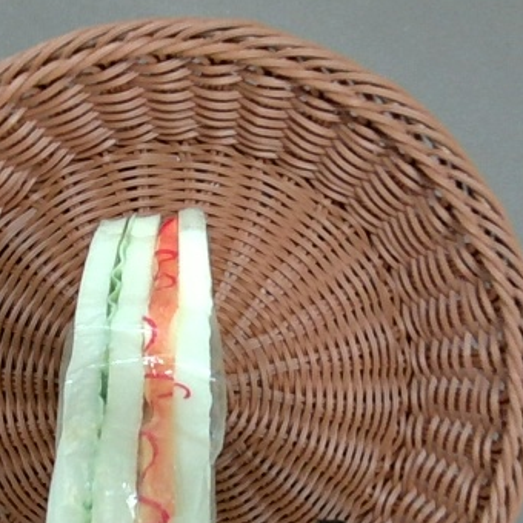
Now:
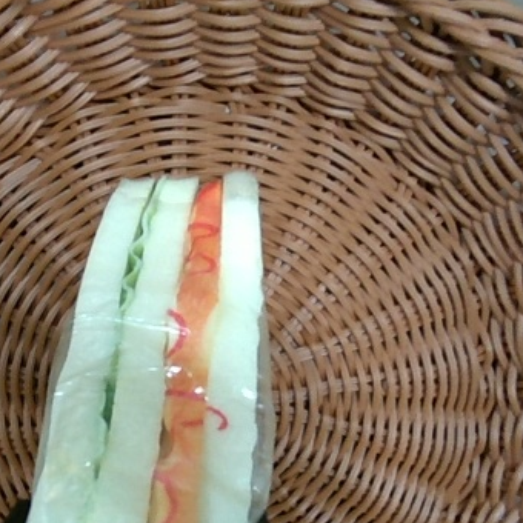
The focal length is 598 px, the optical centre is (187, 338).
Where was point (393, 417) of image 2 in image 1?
[329, 388]
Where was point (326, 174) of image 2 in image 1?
[259, 202]
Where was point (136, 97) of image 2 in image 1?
[106, 155]
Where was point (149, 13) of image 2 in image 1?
[110, 96]
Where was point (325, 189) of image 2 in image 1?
[259, 214]
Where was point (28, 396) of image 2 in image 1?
[40, 394]
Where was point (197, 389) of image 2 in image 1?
[167, 372]
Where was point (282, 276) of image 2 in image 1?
[231, 284]
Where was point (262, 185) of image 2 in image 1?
[209, 215]
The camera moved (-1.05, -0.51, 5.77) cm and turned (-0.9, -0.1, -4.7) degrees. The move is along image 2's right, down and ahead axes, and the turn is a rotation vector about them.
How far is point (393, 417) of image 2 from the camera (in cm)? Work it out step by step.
Same point in image 1: (329, 388)
Lens distortion: small
Without the rotation = (329, 388) rotated by (0.9, 0.1, 4.7) degrees = (326, 390)
Shift in x = 326 - 393 = -67 px
Pixels from centre = 326 - 187 = 139 px
Depth = (focal length * move right - pixels from centre * move ahead) / shift = (598 * (-1.05) - 139 * 5.77) / (-67) = (-627.9 - 802.03) / (-67) = -1429.93 / (-67) = 21.3 cm
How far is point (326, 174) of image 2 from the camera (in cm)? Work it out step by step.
Same point in image 1: (259, 202)
Lens distortion: small
Without the rotation = (259, 202) rotated by (0.9, 0.1, 4.7) degrees = (272, 198)
Shift in x = 272 - 326 = -54 px
Pixels from centre = 272 - 187 = 85 px
Depth = (focal length * move right - pixels from centre * move ahead) / shift = (598 * (-1.05) - 85 * 5.77) / (-54) = (-627.9 - 490.45) / (-54) = -1118.35 / (-54) = 20.7 cm
